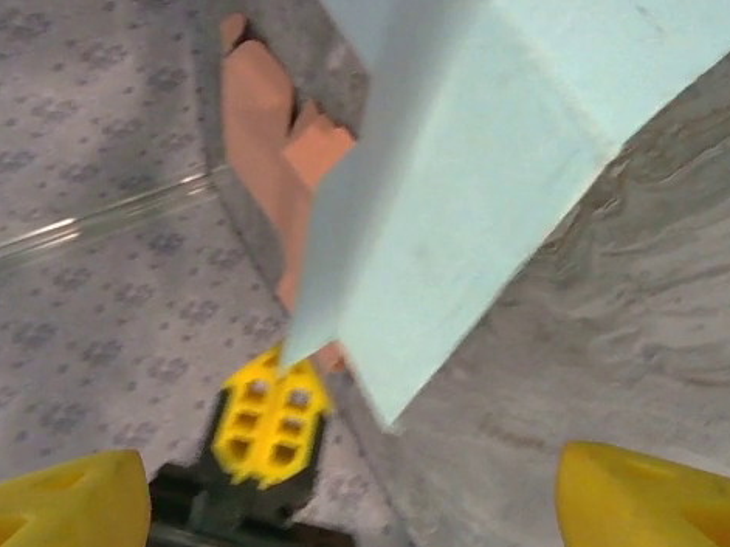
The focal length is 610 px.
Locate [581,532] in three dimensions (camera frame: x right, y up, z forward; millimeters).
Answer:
(31, -37, 88)

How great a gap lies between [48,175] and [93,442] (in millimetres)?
329

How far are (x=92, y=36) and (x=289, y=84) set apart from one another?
10.79 inches

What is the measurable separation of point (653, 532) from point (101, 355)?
0.777 metres

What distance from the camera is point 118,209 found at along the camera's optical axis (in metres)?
0.834

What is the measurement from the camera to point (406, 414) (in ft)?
1.756

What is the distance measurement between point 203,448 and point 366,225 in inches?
5.08

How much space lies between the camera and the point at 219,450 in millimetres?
253

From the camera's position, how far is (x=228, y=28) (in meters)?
0.511

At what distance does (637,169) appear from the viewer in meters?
0.221

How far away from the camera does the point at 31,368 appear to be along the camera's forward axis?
2.393 feet

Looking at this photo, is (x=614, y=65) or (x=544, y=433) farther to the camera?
(x=544, y=433)

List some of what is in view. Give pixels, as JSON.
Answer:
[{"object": "blue sheet", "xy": [530, 124]}]

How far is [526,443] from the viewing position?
0.372 meters

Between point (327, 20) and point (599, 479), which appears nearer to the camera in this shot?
point (599, 479)

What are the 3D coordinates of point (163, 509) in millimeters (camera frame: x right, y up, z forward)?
(-86, -101, 260)

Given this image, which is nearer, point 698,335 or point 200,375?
point 698,335

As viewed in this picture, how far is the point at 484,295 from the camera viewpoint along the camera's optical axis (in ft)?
0.506
